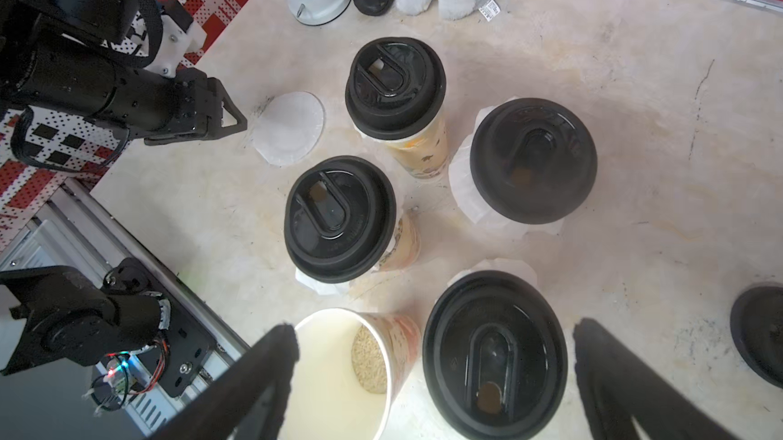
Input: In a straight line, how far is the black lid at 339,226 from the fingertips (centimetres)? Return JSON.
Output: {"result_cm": 14.0}
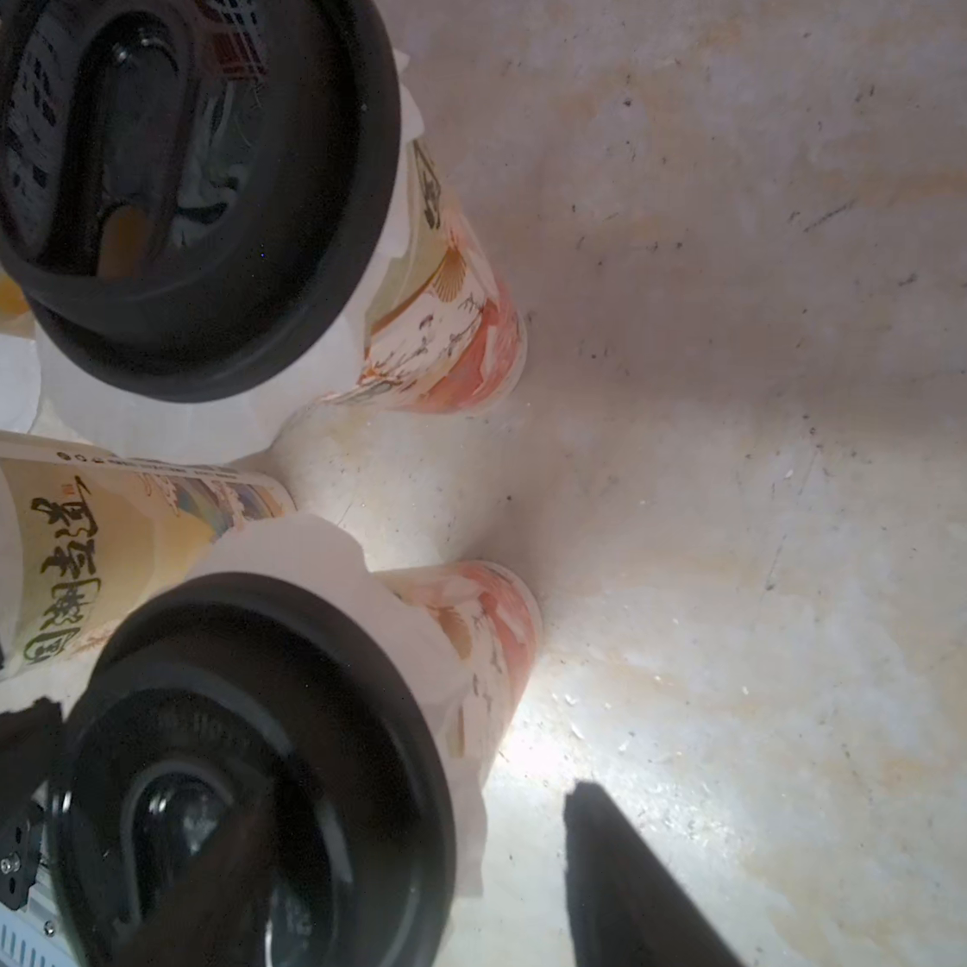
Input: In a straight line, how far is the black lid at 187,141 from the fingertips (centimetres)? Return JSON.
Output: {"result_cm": 11.7}
